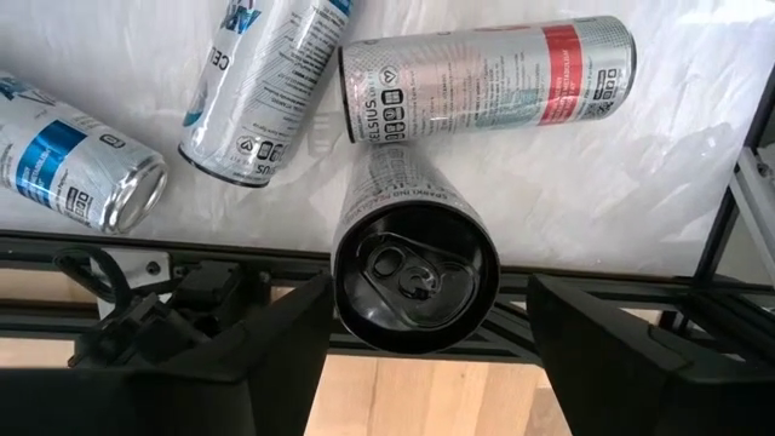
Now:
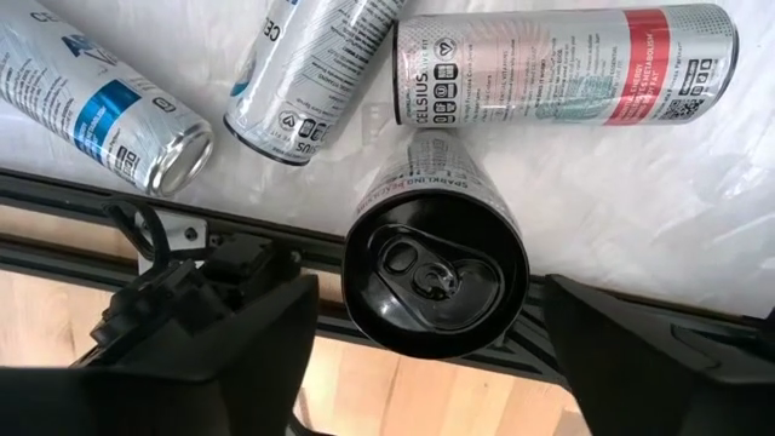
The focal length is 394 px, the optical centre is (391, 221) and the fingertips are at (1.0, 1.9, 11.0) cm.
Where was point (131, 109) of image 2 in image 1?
[77, 149]
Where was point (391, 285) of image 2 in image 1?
[380, 289]
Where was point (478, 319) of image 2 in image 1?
[457, 314]
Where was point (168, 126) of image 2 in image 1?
[120, 162]
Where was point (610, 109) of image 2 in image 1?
[541, 112]
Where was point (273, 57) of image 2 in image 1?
[224, 85]
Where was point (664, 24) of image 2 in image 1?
[574, 36]
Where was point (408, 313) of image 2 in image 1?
[394, 314]
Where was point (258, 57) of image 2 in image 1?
[209, 86]
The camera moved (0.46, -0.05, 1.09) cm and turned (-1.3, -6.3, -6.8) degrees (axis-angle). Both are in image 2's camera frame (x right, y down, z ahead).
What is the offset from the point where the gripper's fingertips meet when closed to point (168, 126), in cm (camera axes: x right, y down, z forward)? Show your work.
In image 1: (120, 162)
Lens distortion: small
Corrected for the turn = (120, 162) rotated by (1.3, 6.3, 6.8) degrees = (187, 130)
Shift in x = 187 - 168 = 19 px
Pixels from centre = 187 - 391 = -204 px
Depth = (focal length * move right - pixels from centre * move ahead) / shift = (394 * 0.46 - (-204) * 1.09) / 19 = (181.24 - (-222.36)) / 19 = 403.6 / 19 = 21.2 cm
Right of the camera = (x - centre x) * depth / focal length = (168 - 391) * 21.2 / 394 = -12.0 cm
Down from the camera = (y - centre y) * depth / focal length = (126 - 221) * 21.2 / 394 = -5.1 cm
From the fingertips = (right, down, depth) - fingertips = (-12.0, -5.1, 21.2) - (1.0, 1.9, 11.0) = (-13.0, -7.0, 10.2) cm
Between the fingers? no
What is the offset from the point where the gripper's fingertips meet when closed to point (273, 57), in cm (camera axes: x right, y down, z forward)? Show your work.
In image 1: (224, 85)
Lens distortion: small
Corrected for the turn = (224, 85) rotated by (1.3, 6.3, 6.8) degrees = (289, 64)
Shift in x = 289 - 273 = 16 px
Pixels from centre = 289 - 391 = -102 px
Depth = (focal length * move right - pixels from centre * move ahead) / shift = (394 * 0.46 - (-102) * 1.09) / 16 = (181.24 - (-111.18)) / 16 = 292.42 / 16 = 18.3 cm
Right of the camera = (x - centre x) * depth / focal length = (273 - 391) * 18.3 / 394 = -5.5 cm
Down from the camera = (y - centre y) * depth / focal length = (57 - 221) * 18.3 / 394 = -7.6 cm
From the fingertips = (right, down, depth) - fingertips = (-5.5, -7.6, 18.3) - (1.0, 1.9, 11.0) = (-6.5, -9.5, 7.3) cm
Between the fingers? no
